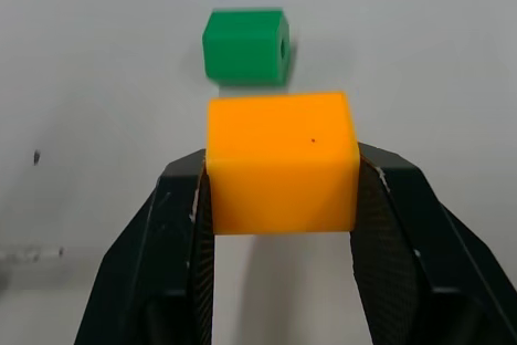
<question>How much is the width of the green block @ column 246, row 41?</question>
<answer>About 3.6 centimetres.</answer>
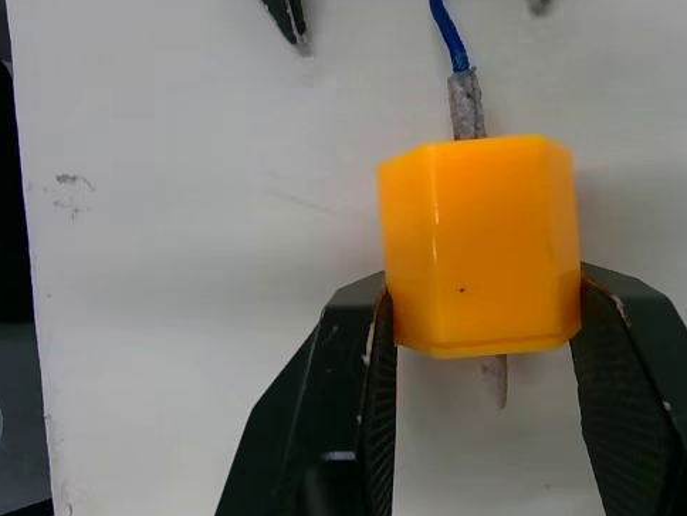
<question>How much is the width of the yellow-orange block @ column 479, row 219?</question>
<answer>About 3.1 centimetres.</answer>
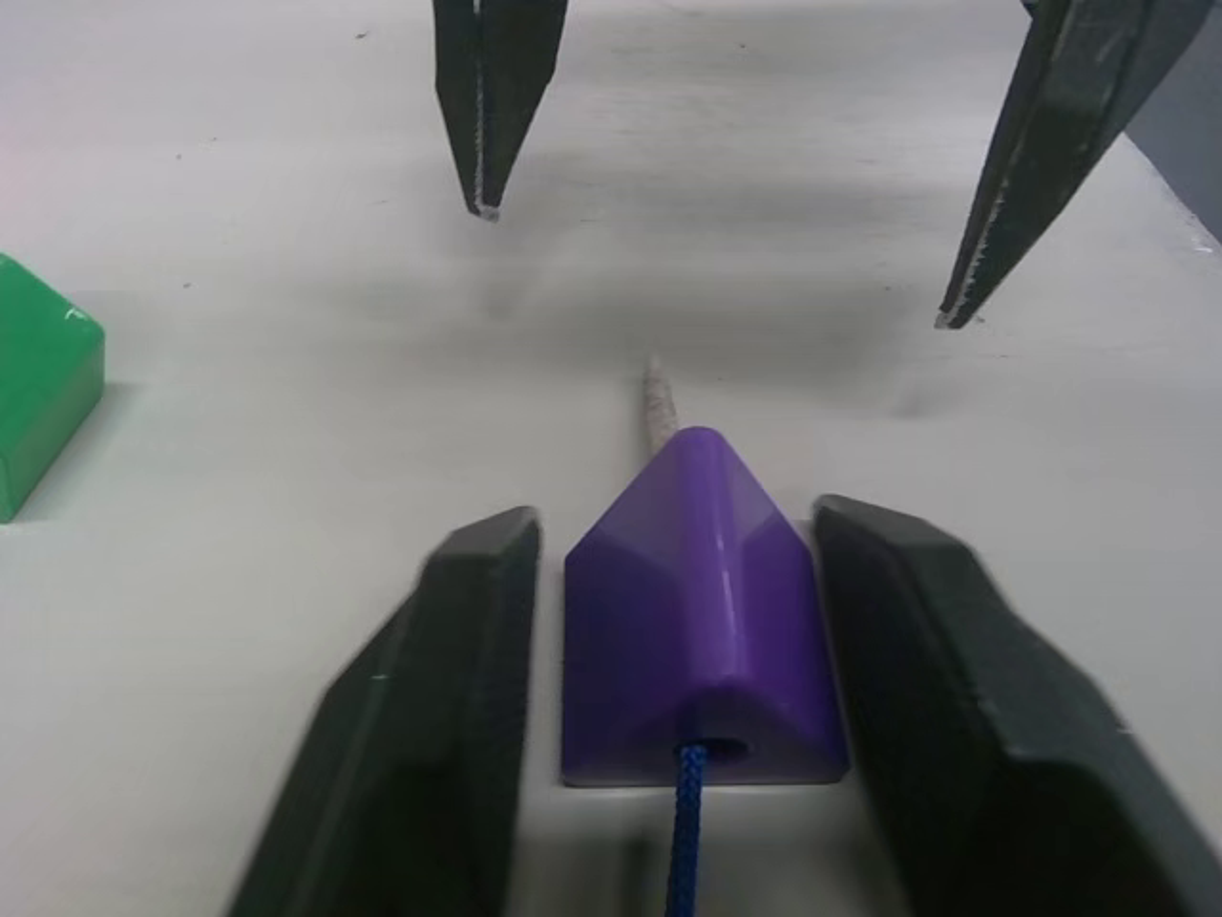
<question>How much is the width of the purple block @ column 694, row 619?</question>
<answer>About 2.9 centimetres.</answer>
